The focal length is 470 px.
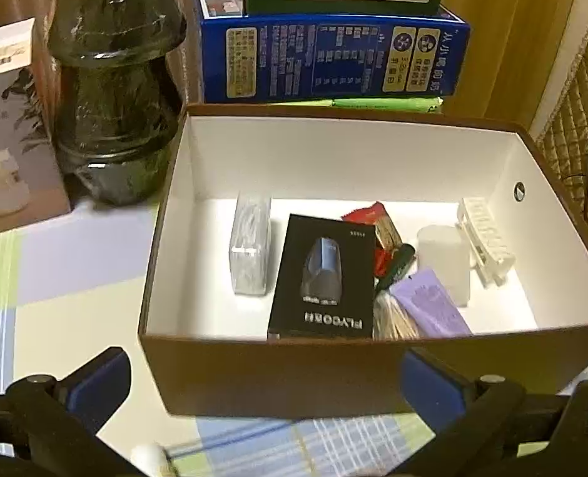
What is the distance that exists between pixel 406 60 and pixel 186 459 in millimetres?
419

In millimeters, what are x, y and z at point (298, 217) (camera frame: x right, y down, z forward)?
(4, -19, 417)

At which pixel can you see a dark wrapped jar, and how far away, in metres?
(116,74), 0.364 metres

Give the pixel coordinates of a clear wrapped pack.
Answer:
[249, 243]

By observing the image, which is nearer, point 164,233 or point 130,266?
point 164,233

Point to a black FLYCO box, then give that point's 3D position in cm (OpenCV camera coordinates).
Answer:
(322, 276), at (2.3, 3.0, 37.1)

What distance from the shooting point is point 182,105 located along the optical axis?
44.5 centimetres

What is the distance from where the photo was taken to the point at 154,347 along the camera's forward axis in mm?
247

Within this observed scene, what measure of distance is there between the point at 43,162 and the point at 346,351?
1.101ft

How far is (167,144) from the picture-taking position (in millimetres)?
426

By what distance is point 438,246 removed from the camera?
42.7cm

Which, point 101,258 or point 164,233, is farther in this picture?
point 101,258

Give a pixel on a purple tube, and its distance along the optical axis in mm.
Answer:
(430, 306), 375 mm

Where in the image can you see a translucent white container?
[445, 256]

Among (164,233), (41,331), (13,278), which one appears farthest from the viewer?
(13,278)

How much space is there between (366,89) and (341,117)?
0.067 metres

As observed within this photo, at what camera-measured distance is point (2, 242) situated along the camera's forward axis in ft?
1.379

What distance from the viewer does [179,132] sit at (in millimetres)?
385

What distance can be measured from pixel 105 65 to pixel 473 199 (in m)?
0.364

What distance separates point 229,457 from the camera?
1.014ft

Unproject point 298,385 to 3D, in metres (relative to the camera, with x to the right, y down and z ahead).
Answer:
(0.003, 0.092, 0.285)

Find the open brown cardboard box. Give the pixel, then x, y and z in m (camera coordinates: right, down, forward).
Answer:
(376, 373), at (0.051, 0.083, 0.278)

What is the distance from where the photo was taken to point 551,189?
0.385m
